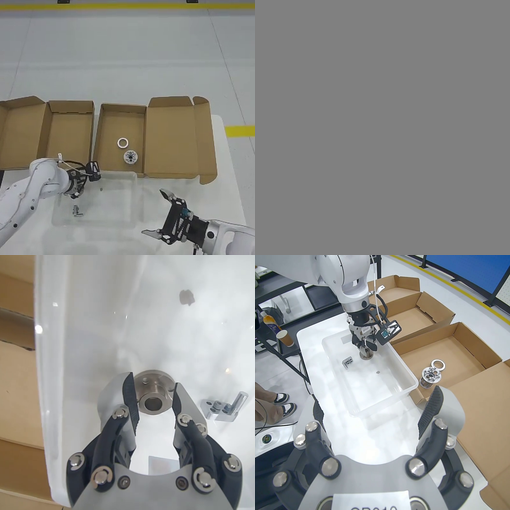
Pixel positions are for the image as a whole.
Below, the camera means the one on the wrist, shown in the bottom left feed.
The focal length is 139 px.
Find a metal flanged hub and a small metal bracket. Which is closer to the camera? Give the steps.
Metal flanged hub: pixel (153, 403), depth ≈ 14.5 cm
Small metal bracket: pixel (220, 410), depth ≈ 16.8 cm
Compare the depths: 14.5 < 16.8
Answer: metal flanged hub
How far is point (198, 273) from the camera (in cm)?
10.5
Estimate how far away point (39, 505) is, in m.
0.31
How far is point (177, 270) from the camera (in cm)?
10.4
